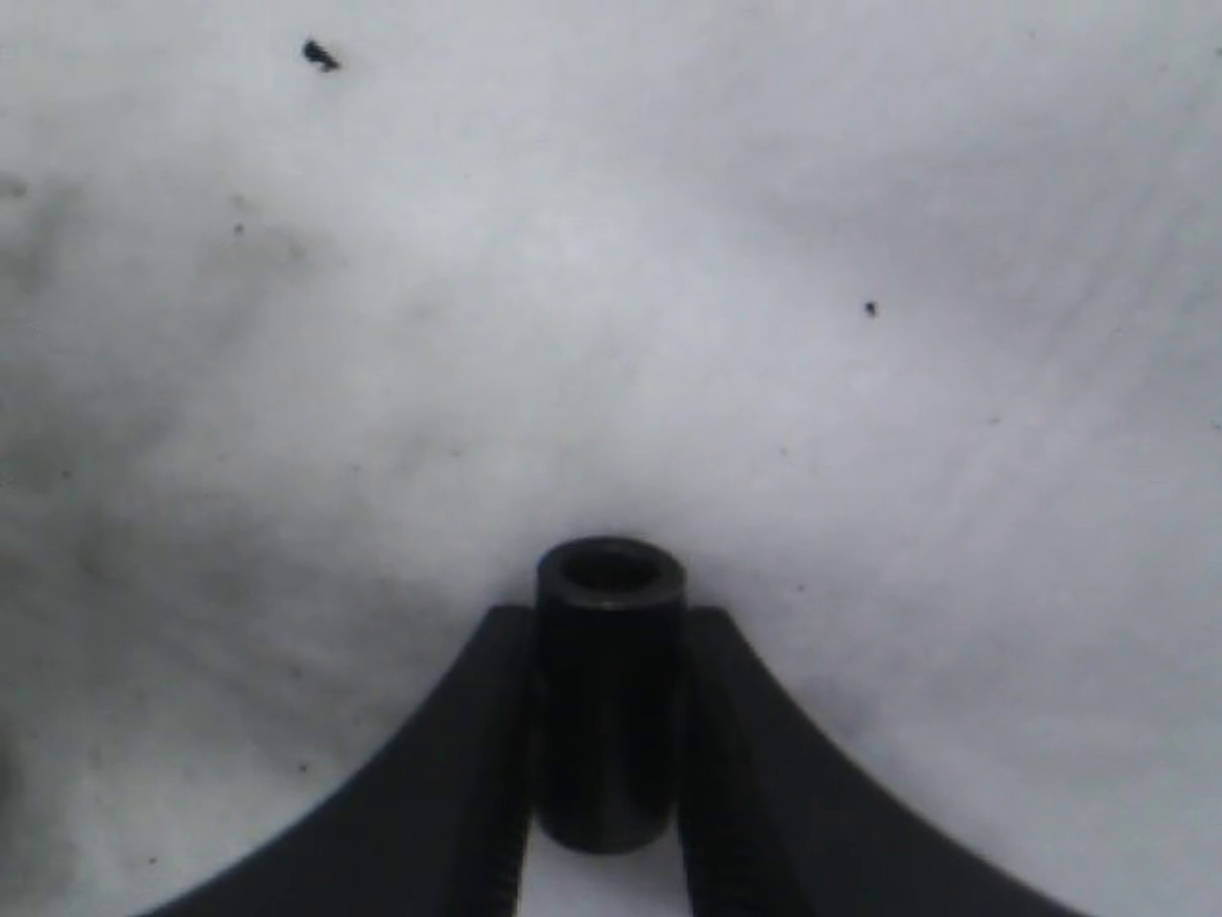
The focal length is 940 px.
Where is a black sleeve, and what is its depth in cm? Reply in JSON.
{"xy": [611, 717], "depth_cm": 10.2}
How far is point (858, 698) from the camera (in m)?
0.122
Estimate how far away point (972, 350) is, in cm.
10.9
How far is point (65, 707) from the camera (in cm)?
13.1
